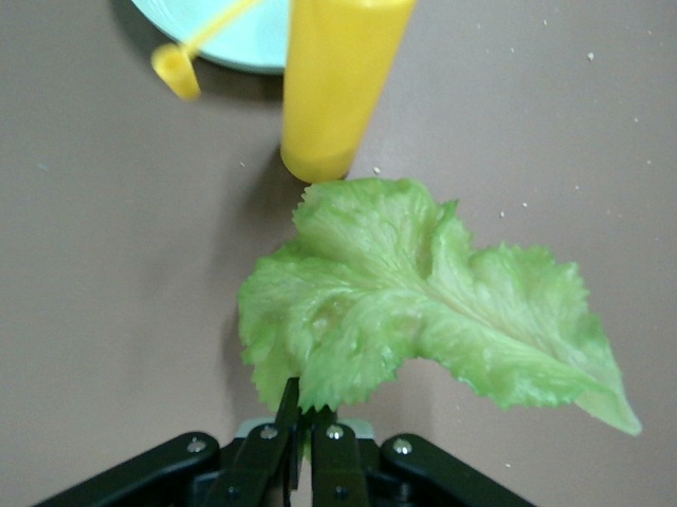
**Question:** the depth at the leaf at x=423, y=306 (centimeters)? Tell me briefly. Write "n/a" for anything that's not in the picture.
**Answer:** The depth of the leaf at x=423, y=306 is 15.3 cm.

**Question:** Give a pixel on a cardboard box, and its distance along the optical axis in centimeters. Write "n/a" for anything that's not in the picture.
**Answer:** n/a

